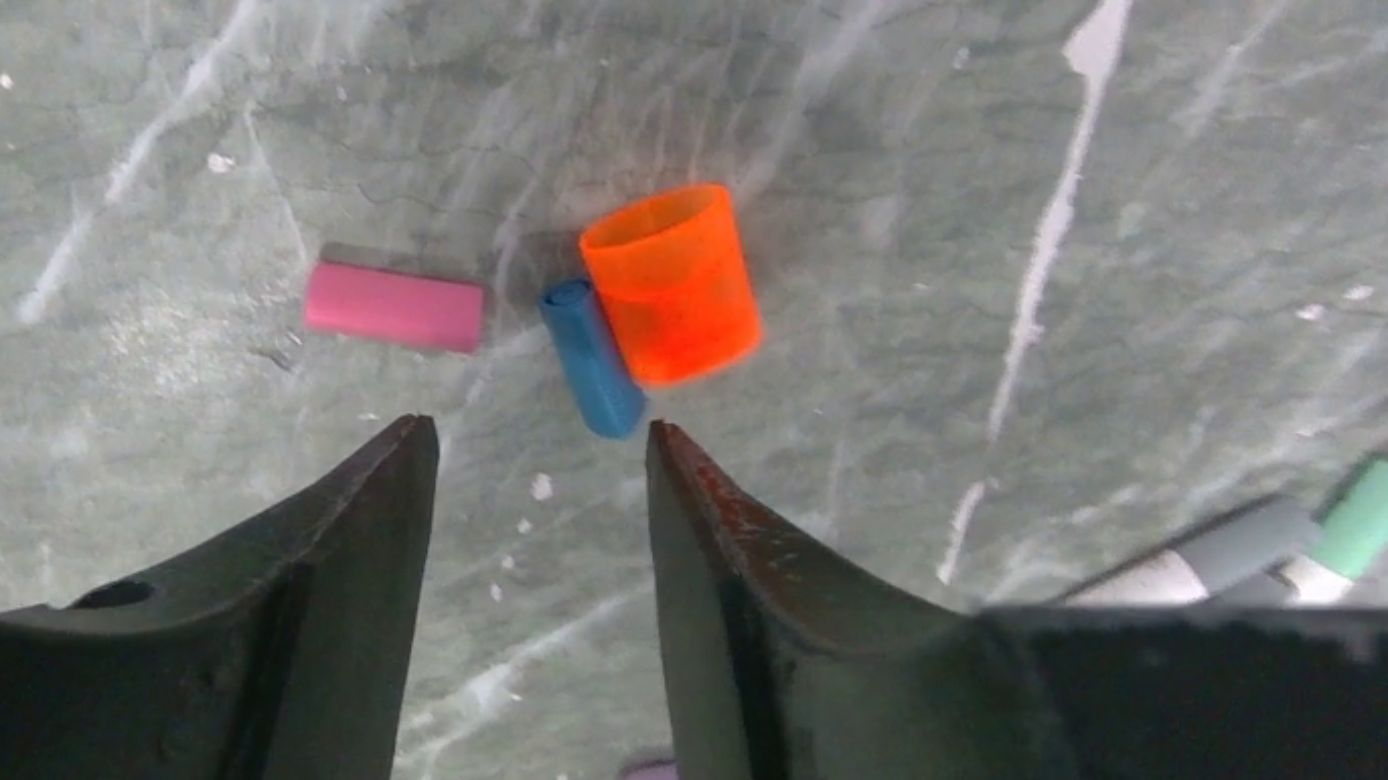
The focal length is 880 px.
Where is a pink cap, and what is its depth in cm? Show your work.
Position in the image: (420, 313)
Endpoints: (306, 293), (480, 321)
Apparent size = sqrt((480 - 306)^2 + (321 - 293)^2) = 176 px
Actual size ≈ 3.1 cm
Distance = focal length * actual size / apparent size = 880 * 3.1 / 176 = 15.5 cm
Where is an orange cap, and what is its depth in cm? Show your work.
Position in the image: (659, 248)
Endpoints: (647, 199), (704, 372)
Apparent size = sqrt((704 - 647)^2 + (372 - 199)^2) = 182 px
Actual size ≈ 3.3 cm
Distance = focal length * actual size / apparent size = 880 * 3.3 / 182 = 16.0 cm
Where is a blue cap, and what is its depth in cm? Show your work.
Position in the image: (606, 394)
Endpoints: (556, 284), (626, 434)
Apparent size = sqrt((626 - 556)^2 + (434 - 284)^2) = 166 px
Actual size ≈ 3.2 cm
Distance = focal length * actual size / apparent size = 880 * 3.2 / 166 = 17.0 cm
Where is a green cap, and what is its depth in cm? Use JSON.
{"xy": [1386, 491], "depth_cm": 21.0}
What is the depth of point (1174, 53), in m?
0.158
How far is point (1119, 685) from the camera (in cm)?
3.2
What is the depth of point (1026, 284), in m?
0.177
